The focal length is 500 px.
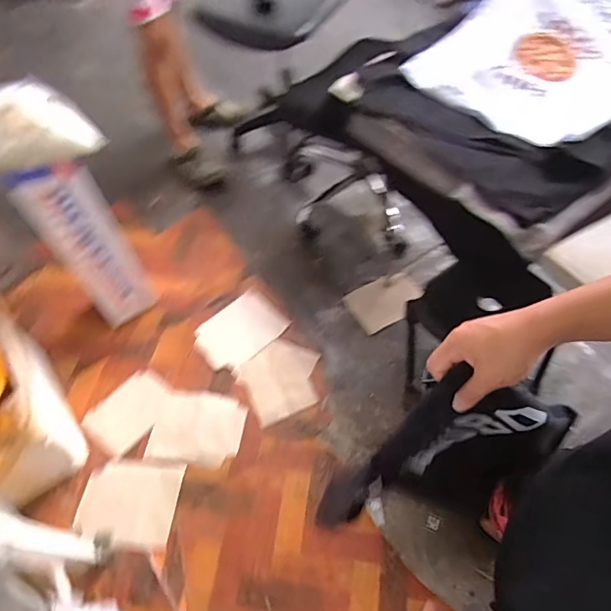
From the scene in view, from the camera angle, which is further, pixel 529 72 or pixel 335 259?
pixel 335 259

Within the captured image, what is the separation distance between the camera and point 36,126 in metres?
1.31

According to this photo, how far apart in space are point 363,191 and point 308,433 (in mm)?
1038

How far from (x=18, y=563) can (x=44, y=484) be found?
394mm

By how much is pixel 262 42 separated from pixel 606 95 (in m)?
1.33

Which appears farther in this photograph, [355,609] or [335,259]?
[335,259]

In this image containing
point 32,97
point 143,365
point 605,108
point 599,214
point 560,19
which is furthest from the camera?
point 143,365

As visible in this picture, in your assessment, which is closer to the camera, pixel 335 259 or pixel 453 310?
pixel 453 310

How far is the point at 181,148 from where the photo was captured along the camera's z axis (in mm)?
2348

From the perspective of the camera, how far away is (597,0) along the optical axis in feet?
3.71

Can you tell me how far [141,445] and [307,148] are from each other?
1.30 m

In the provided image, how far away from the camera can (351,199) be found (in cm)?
208.5

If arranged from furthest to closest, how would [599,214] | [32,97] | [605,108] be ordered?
1. [32,97]
2. [605,108]
3. [599,214]

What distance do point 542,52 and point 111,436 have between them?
1620 millimetres

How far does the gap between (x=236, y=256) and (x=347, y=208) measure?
1.634 ft

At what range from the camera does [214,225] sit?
2.03 metres

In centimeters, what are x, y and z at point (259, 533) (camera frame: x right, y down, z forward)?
(-12.5, 63.8, 136.5)

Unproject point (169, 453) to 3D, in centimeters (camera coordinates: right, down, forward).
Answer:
(-41.1, 46.1, 155.8)

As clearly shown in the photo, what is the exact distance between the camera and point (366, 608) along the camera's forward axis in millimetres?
1223

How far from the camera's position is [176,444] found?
5.158ft

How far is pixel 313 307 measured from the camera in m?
1.85

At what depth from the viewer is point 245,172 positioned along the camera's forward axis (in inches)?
92.64

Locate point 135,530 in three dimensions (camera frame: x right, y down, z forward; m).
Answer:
(-0.475, 0.642, 1.429)
